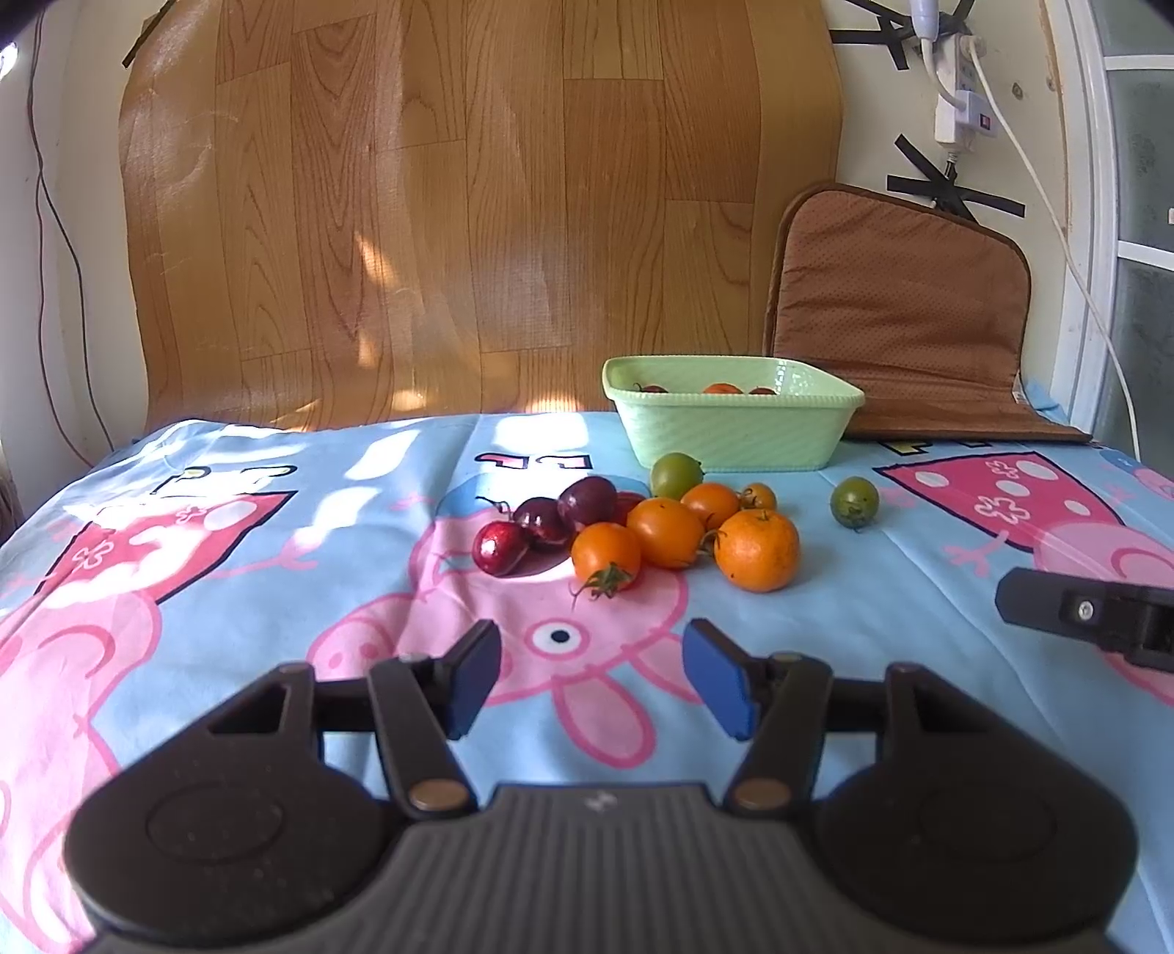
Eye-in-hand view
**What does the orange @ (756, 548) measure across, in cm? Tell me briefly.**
I'd estimate 3.7 cm.

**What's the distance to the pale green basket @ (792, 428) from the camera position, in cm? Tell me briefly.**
The camera is 32.5 cm from the pale green basket @ (792, 428).

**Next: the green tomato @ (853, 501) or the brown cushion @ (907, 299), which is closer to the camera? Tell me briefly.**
I'd say the green tomato.

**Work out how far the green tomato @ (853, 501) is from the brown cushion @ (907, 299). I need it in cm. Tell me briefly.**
It's about 36.8 cm.

